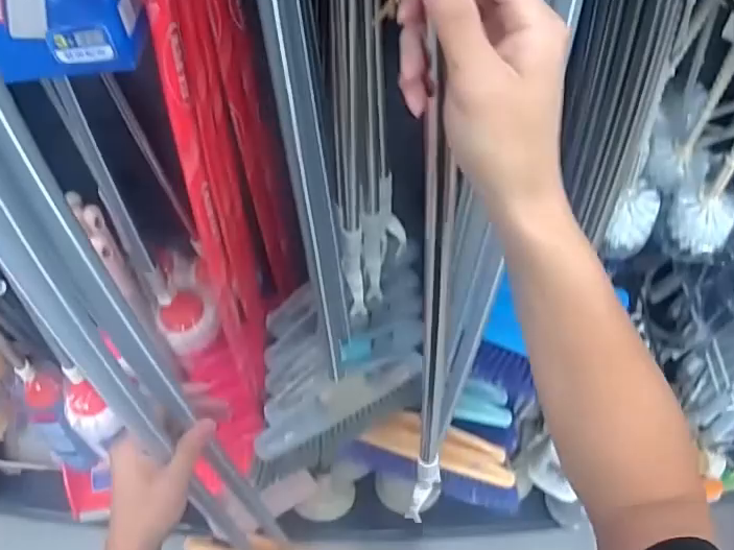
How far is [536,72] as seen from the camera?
264 millimetres

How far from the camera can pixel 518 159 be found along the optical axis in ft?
0.915

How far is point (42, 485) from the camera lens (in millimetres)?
1388

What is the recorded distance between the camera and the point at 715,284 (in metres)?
0.777

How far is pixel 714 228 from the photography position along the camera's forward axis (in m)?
0.667

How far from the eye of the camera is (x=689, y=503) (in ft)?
1.178

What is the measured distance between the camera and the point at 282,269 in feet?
3.339

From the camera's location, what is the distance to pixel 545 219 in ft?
0.982

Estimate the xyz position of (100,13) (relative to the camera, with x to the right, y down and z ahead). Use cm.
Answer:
(-18.9, -18.6, 40.4)

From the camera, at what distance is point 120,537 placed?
1.428 feet
